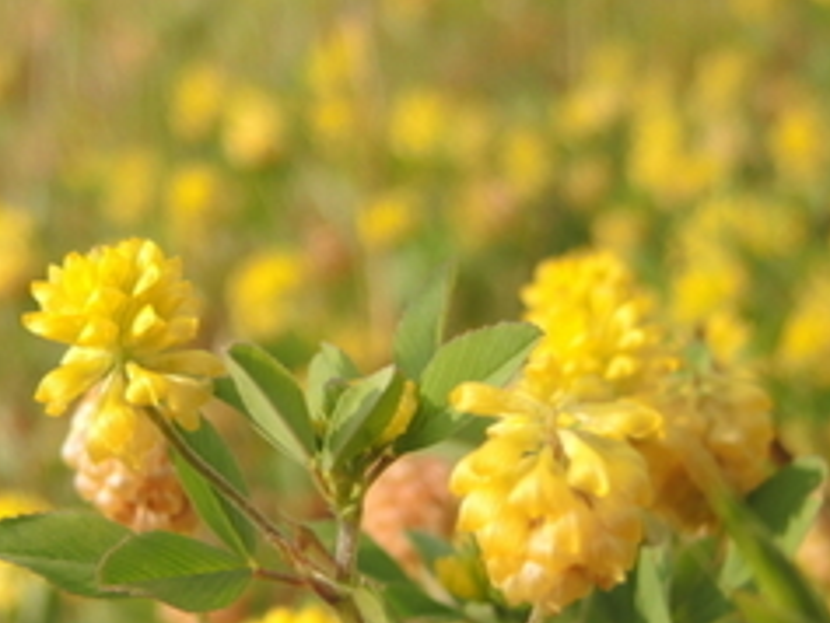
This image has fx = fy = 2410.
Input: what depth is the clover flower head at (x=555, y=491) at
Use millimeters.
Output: The clover flower head at (x=555, y=491) sits about 128 millimeters away.
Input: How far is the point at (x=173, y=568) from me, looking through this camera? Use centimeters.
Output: Approximately 13.7 centimeters.
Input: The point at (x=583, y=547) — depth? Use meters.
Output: Maybe 0.127 meters.
